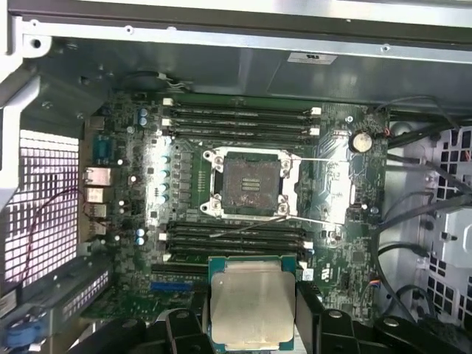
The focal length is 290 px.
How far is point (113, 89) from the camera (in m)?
0.304
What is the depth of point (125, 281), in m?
0.315
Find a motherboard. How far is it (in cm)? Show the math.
Pixel: (197, 177)
Endpoints: (87, 205), (381, 210)
Size in pixels = √((381 − 87)² + (210 − 205)²) = 294 px
Real size ≈ 30.7 cm
Depth = focal length × real size ÷ size in pixels = 290 × 30.7 ÷ 294 = 30.3 cm
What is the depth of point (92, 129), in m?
0.288
